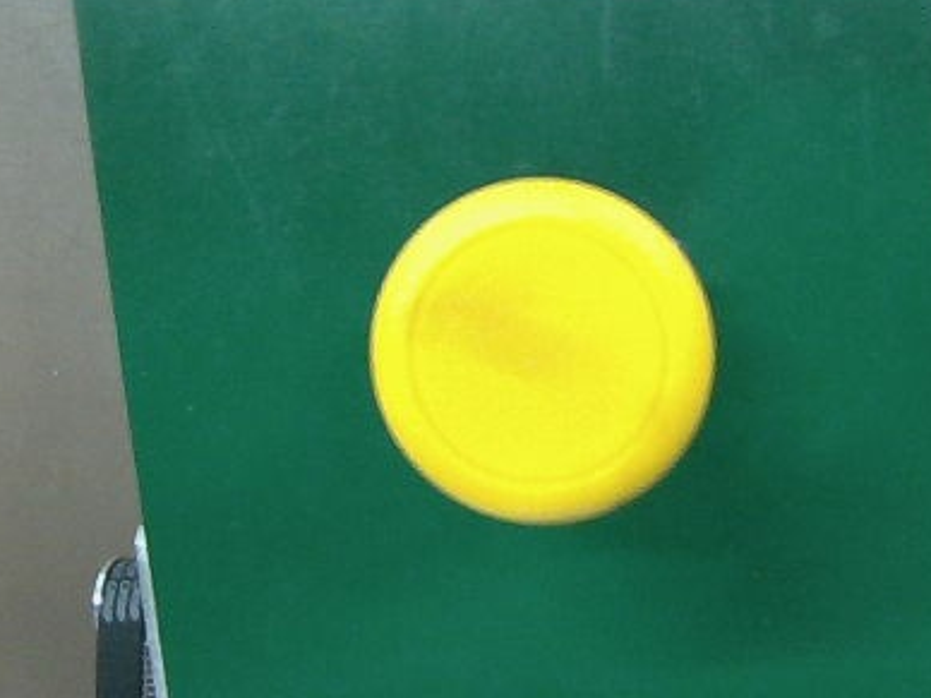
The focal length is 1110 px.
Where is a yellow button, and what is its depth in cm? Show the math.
Location: (541, 320)
Opposite edges: (370, 350), (713, 350)
Size in pixels = 713 - 370 = 343 px
Real size ≈ 4.8 cm
Depth = focal length * real size / size in pixels = 1110 * 4.8 / 343 = 15.5 cm
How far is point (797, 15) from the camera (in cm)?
18.2
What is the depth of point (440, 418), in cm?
15.3
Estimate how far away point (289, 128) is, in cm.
19.2
